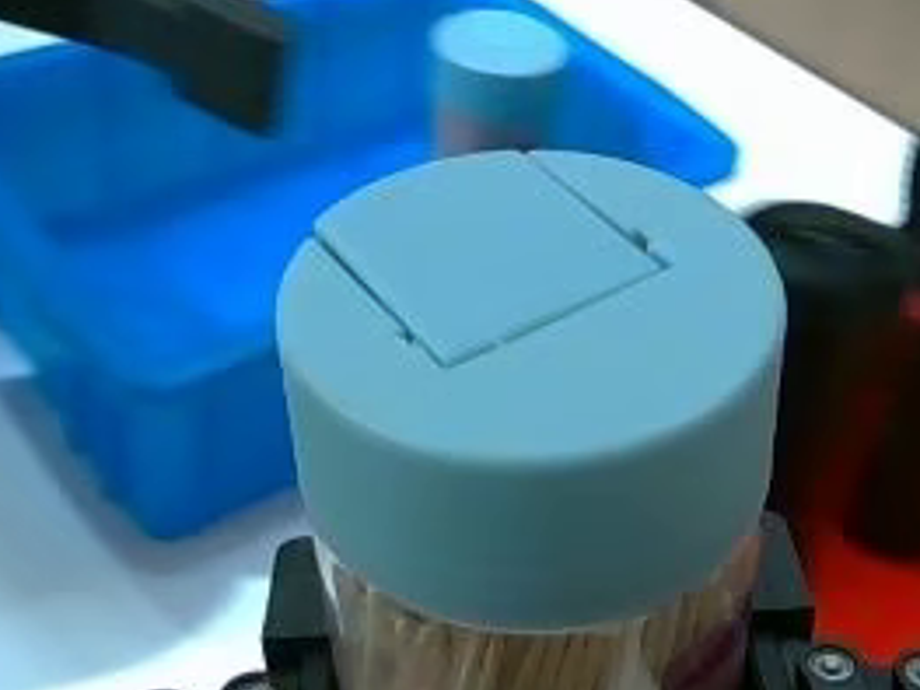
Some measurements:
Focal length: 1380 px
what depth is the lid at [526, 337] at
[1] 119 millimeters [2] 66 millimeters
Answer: 1
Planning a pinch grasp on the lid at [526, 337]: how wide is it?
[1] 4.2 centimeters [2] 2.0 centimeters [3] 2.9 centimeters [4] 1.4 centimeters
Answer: 1
